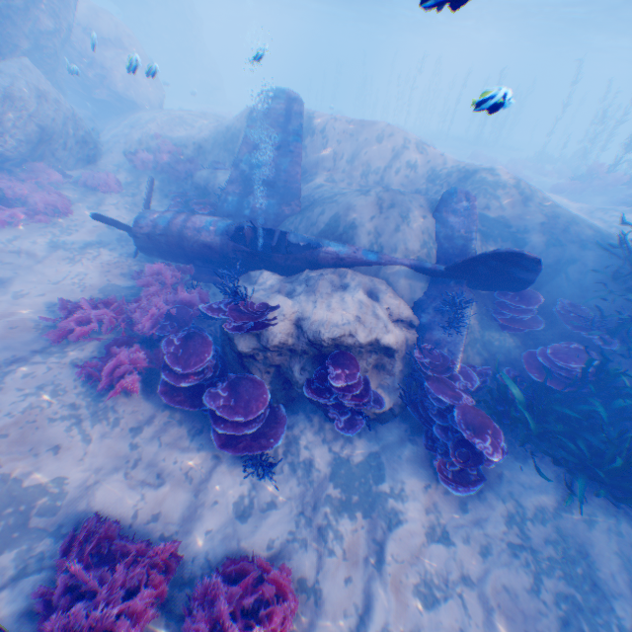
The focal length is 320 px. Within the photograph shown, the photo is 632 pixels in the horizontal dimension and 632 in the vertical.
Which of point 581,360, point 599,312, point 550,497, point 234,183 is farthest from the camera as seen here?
point 234,183

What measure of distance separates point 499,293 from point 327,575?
697cm

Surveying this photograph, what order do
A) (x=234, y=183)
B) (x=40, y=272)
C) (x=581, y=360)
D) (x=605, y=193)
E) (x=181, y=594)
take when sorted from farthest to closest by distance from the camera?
(x=605, y=193), (x=234, y=183), (x=40, y=272), (x=581, y=360), (x=181, y=594)

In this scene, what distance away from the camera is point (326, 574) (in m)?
4.88

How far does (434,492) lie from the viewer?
5.94 metres

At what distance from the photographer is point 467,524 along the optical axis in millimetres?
5605

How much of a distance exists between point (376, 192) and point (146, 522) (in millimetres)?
8700

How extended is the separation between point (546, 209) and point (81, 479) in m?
13.1

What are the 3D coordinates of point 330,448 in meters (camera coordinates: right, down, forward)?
(0.29, 2.69, 6.40)

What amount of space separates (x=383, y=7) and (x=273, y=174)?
46.8 m

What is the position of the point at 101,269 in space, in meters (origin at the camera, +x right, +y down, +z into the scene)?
(-6.27, -1.37, 9.22)

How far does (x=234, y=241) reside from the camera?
8.41 m

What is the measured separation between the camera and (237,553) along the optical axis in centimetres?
489

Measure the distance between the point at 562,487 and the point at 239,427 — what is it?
19.7ft

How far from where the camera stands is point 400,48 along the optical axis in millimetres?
76625

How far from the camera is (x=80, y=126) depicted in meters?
13.8

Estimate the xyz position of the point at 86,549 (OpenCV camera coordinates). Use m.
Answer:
(-3.15, 3.21, 4.34)

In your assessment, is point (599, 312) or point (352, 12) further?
point (352, 12)

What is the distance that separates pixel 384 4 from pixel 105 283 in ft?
164

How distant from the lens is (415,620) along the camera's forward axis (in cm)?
461

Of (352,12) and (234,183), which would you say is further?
(352,12)

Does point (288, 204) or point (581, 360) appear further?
point (288, 204)

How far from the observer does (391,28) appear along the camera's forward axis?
52844mm
